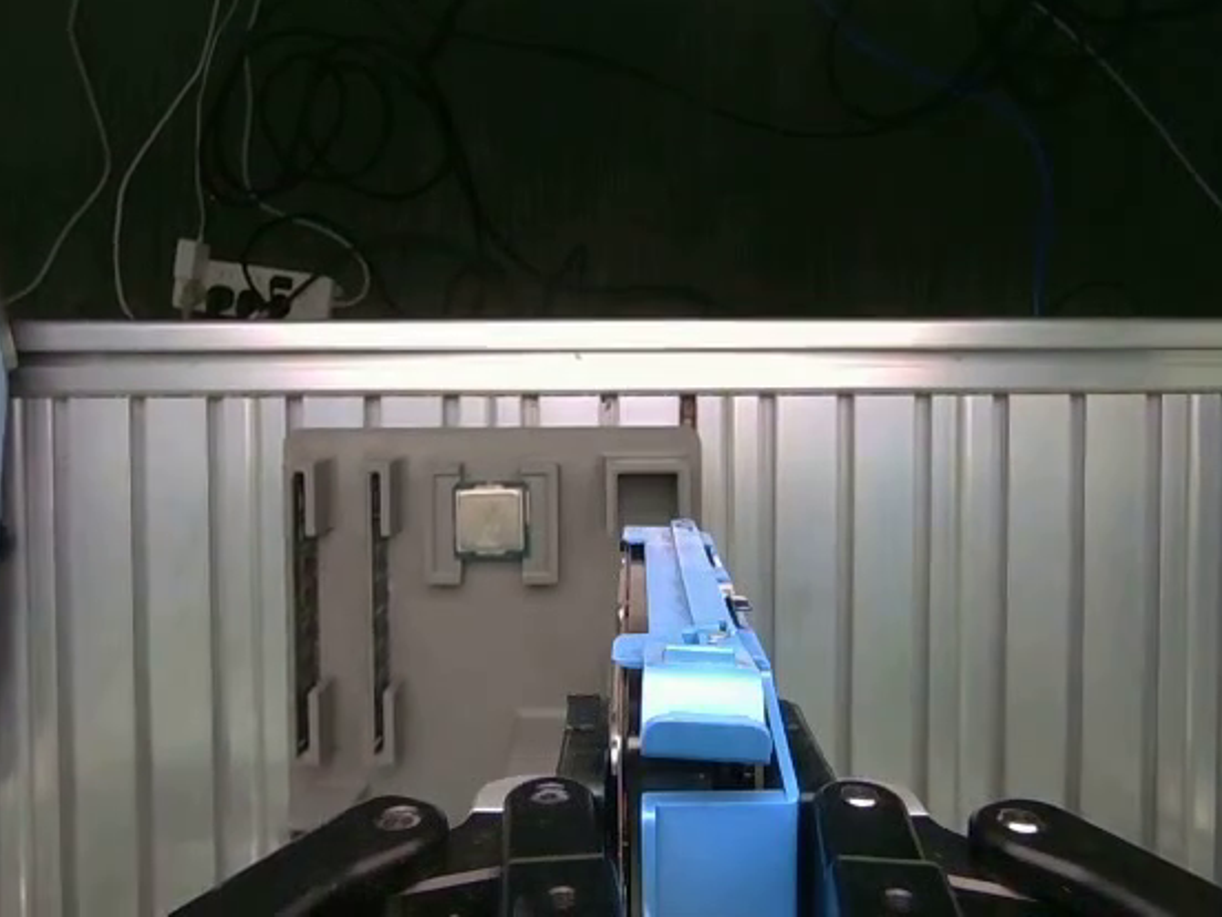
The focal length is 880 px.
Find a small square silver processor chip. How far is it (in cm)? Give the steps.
Location: (488, 508)
Edge pixels: (454, 521), (525, 521)
Apparent size = 525 - 454 = 71 px
Actual size ≈ 3.4 cm
Distance from the camera = focal length · actual size / apparent size = 880 · 3.4 / 71 = 42.1 cm
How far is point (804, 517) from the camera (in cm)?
44.6
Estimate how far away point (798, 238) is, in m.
1.29
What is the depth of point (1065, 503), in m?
0.45
